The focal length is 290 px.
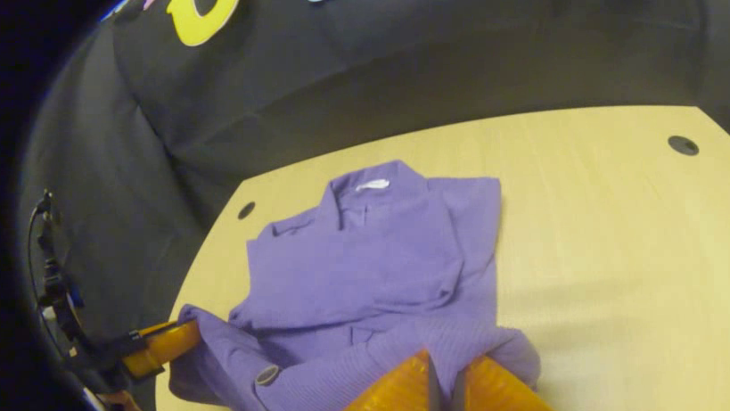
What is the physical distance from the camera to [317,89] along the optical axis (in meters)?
0.525

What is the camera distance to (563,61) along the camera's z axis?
0.330 m

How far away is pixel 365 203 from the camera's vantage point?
16.65 inches

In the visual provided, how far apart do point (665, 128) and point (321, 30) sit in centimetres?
62.2

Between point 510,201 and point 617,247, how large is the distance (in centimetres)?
14.3

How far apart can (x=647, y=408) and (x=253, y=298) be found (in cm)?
43.0

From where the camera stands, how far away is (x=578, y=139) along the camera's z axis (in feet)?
1.096

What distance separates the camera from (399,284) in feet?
0.838

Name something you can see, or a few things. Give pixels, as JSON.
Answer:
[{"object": "button", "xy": [267, 375]}]

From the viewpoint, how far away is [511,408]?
66 millimetres

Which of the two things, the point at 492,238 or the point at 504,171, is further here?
the point at 504,171

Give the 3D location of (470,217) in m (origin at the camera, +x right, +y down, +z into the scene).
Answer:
(0.116, 0.014, 0.301)

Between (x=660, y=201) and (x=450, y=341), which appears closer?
(x=450, y=341)

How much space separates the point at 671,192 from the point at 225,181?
105.0 centimetres

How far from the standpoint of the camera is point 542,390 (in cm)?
14.7

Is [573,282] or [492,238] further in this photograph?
[492,238]

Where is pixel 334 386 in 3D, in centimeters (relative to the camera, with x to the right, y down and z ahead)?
(-2.4, 10.6, 12.5)

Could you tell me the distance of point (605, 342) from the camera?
14.4cm
